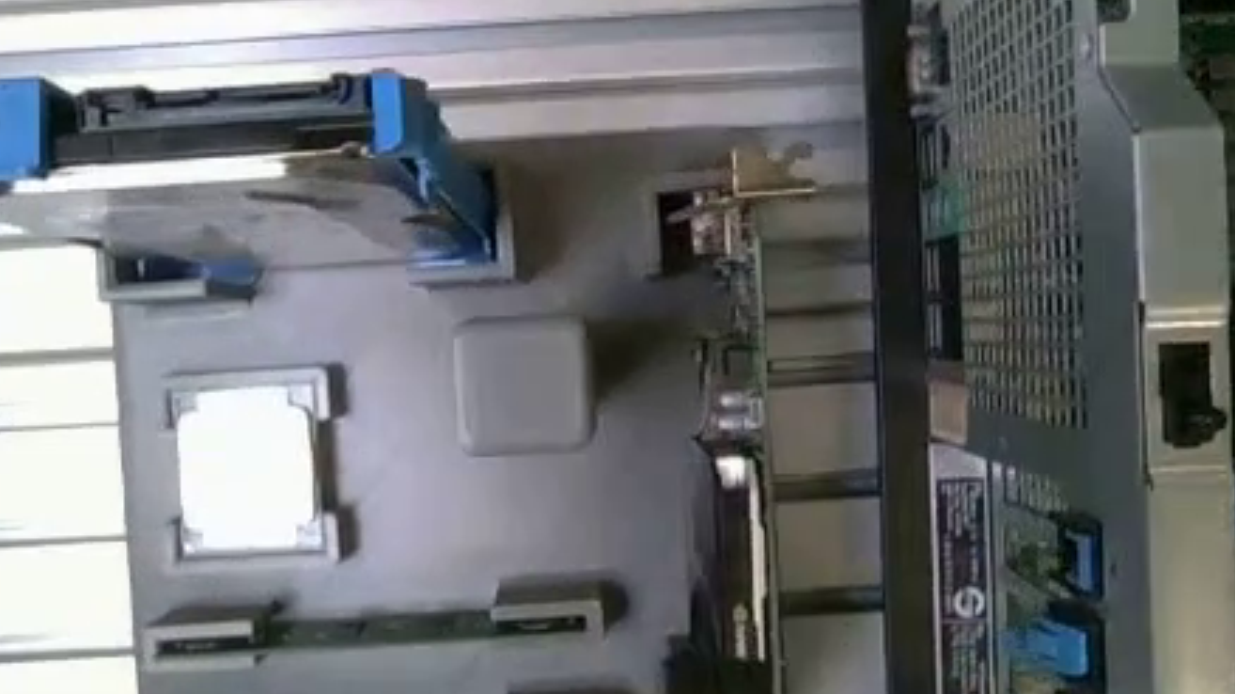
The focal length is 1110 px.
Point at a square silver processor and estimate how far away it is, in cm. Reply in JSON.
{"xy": [246, 424], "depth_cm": 35.7}
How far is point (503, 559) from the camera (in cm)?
37.0
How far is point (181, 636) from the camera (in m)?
0.350
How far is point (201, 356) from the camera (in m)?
0.370
